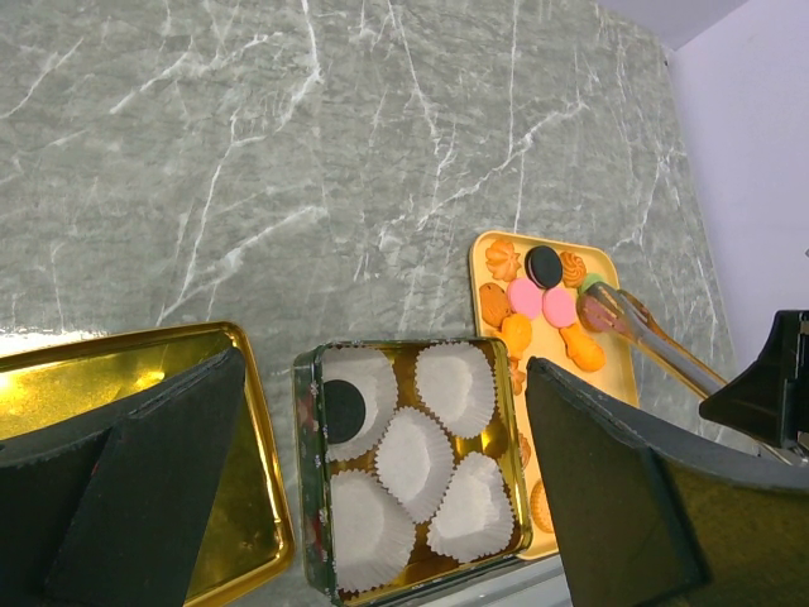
Operator: To keep a napkin apart from the gold lid at pixel 76,367, which side of the photo, right or left, should it be placed on?
A) left
B) right
Robot: B)
Operator: If columns are counted from the image's right edge, is the gold lid at pixel 76,367's column number minus the paper cup at pixel 374,374's positive or negative?
A) positive
B) negative
Robot: A)
